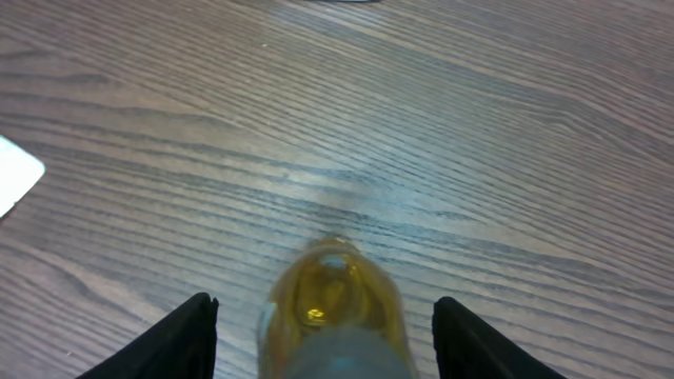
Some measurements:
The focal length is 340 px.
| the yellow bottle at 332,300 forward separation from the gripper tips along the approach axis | 6.9cm |
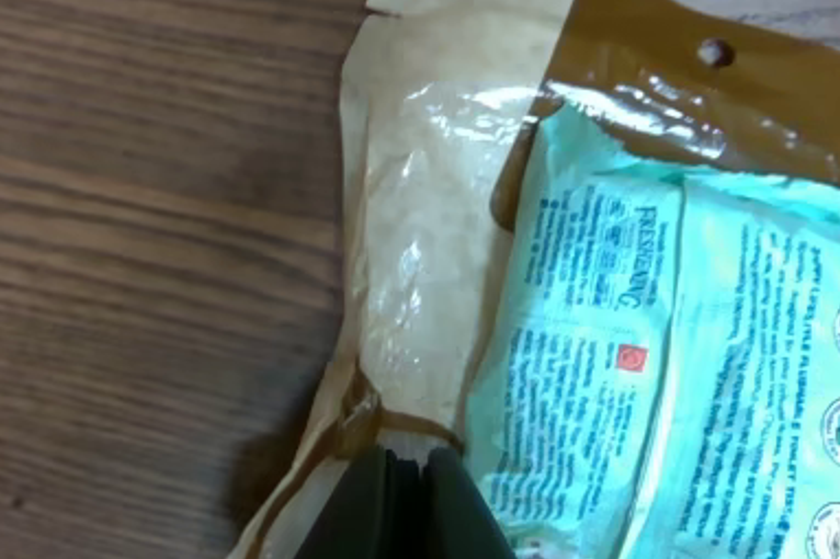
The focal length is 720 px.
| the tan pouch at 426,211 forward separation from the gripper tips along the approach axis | 6.5cm |
